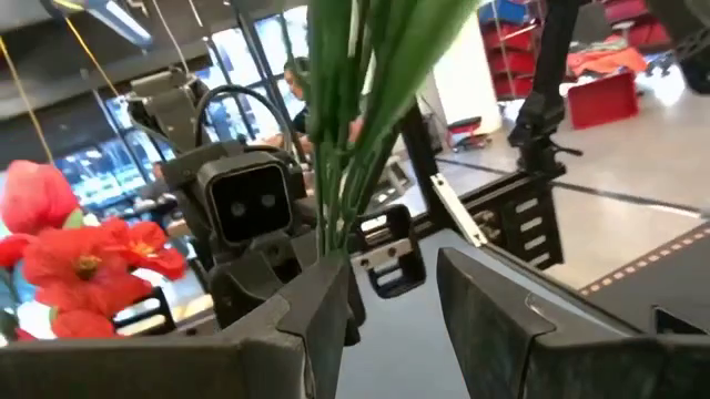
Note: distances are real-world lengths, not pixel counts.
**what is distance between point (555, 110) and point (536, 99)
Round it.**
4 centimetres

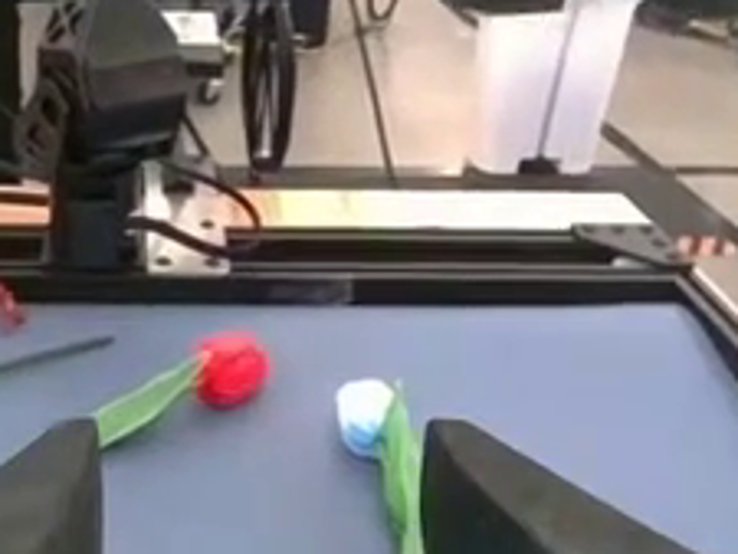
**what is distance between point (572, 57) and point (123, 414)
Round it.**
278 centimetres

